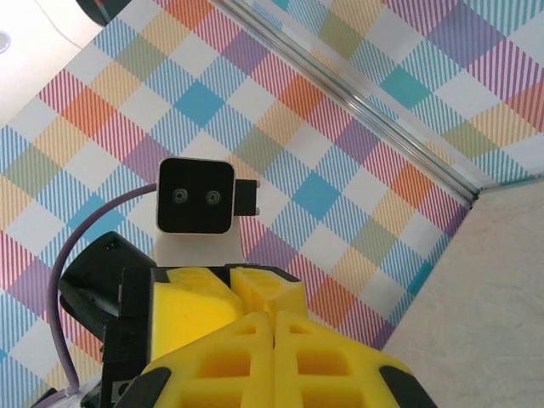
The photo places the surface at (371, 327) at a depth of 76 cm.
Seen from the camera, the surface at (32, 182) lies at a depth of 71 cm.
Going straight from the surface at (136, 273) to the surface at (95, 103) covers 72 cm.
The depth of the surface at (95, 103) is 75 cm.
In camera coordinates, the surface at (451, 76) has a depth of 60 cm.
